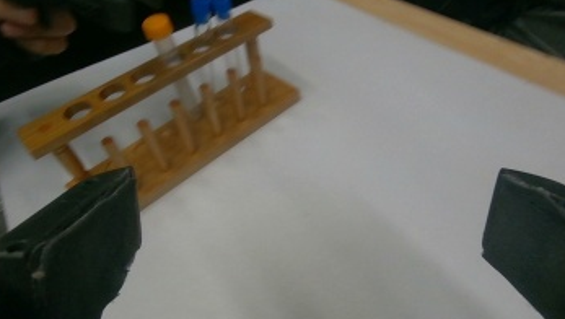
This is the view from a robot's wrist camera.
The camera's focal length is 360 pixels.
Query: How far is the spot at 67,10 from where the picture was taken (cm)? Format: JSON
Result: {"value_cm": 28}
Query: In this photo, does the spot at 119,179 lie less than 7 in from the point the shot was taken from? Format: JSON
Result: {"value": true}
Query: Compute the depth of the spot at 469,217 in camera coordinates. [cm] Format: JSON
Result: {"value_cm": 28}
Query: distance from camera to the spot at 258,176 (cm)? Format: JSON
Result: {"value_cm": 32}
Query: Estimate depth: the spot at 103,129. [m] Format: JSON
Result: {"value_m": 0.39}
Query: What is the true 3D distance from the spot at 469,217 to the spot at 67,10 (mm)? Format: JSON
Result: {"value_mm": 358}
